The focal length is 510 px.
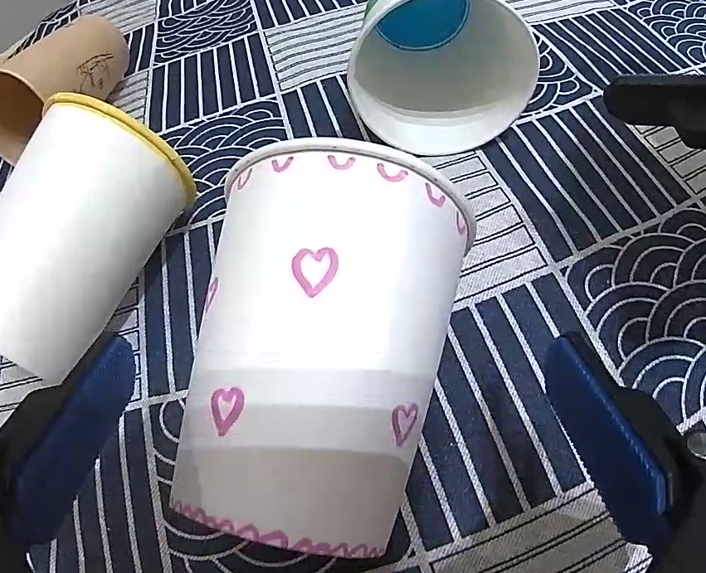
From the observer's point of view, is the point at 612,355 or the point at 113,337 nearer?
the point at 113,337

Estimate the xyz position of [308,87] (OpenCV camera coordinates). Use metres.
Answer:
(-0.023, -0.102, 0.248)

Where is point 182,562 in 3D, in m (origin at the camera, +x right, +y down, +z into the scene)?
(-0.050, 0.087, 0.135)

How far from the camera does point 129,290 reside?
7.59 inches

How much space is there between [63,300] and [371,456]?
10.9 cm

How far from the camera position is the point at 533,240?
0.588 feet

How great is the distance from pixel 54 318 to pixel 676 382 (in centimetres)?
20.1

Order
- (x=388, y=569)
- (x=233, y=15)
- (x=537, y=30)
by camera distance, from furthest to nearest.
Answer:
(x=233, y=15)
(x=537, y=30)
(x=388, y=569)

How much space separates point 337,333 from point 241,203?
1.64 inches

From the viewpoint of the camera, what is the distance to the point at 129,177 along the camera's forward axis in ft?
0.511

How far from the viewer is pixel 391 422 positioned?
0.107 metres

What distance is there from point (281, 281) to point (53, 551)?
0.433 ft

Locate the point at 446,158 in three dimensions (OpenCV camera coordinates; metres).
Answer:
(0.040, -0.053, 0.208)

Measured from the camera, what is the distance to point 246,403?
102 millimetres

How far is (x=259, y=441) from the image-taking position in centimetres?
9.9

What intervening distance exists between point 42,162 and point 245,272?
3.67 inches

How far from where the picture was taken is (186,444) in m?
0.107

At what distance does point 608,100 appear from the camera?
126 mm

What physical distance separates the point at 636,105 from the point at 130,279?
0.177 m

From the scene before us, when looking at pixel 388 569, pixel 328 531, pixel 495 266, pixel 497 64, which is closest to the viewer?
pixel 328 531

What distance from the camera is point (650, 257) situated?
16.6 cm

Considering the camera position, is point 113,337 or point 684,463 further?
point 113,337

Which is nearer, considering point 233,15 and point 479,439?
point 479,439
